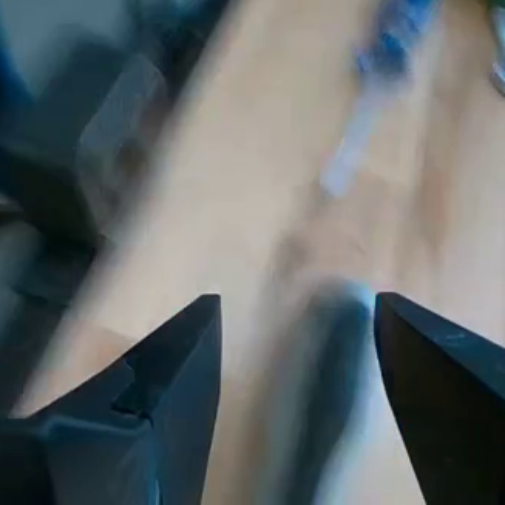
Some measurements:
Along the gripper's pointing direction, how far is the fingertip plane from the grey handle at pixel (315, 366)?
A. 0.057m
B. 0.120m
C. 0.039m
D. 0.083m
C
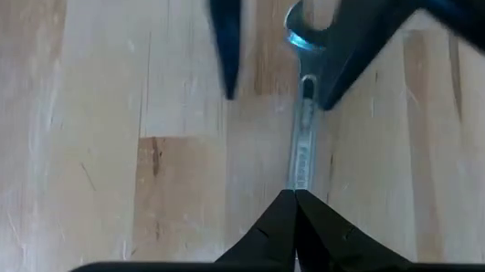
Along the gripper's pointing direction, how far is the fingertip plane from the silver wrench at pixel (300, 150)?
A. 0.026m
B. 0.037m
B
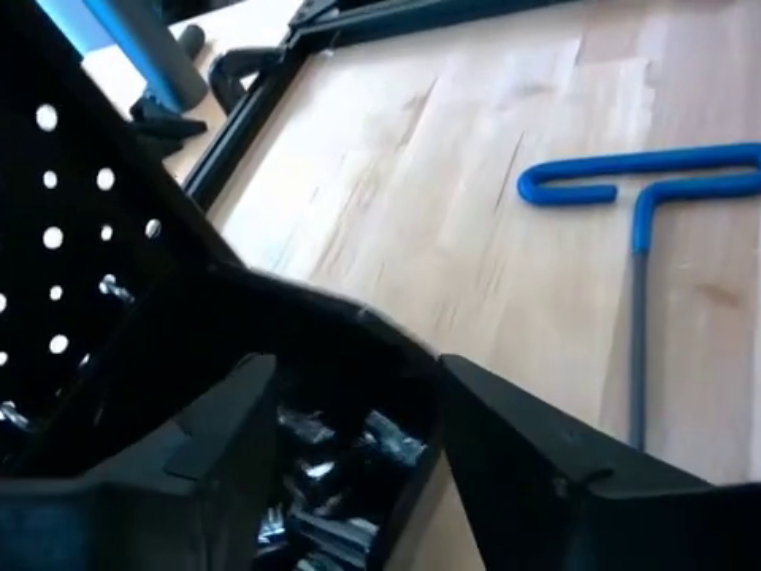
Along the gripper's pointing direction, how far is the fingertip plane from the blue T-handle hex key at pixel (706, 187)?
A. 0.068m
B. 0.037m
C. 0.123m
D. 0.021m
C
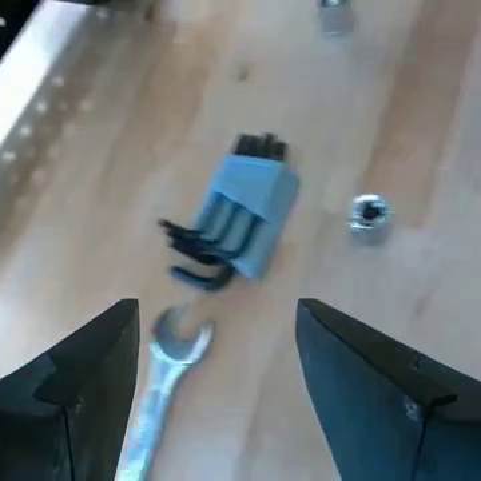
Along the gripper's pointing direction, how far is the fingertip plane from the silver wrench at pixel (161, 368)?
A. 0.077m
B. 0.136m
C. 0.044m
A
